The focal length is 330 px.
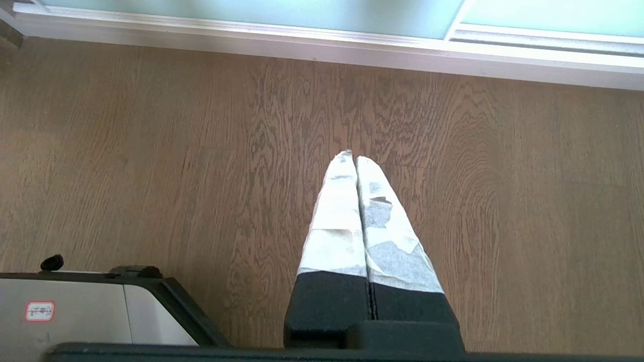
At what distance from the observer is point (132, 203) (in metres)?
0.636

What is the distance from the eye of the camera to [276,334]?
1.946 feet

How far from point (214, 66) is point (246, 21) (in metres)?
0.123

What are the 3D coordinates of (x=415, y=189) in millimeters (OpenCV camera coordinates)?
(181, 15, 644)

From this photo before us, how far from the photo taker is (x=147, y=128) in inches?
26.28

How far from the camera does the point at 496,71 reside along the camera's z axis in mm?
674

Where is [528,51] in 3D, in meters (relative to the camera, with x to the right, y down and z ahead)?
(0.390, -0.251, 0.617)

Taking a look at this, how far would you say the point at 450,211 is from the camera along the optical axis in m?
0.638

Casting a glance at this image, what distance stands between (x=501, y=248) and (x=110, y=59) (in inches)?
35.55

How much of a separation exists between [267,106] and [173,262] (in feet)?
1.180

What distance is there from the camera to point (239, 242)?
623mm

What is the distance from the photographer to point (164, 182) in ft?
2.115

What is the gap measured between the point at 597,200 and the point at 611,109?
7.97 inches

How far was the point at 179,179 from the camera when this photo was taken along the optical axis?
0.646m

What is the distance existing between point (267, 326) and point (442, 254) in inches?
13.95

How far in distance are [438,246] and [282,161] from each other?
0.348 m

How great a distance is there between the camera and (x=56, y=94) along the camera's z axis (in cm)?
68.1

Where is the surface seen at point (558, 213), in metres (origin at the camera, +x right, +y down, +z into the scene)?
(0.466, 0.062, 0.643)
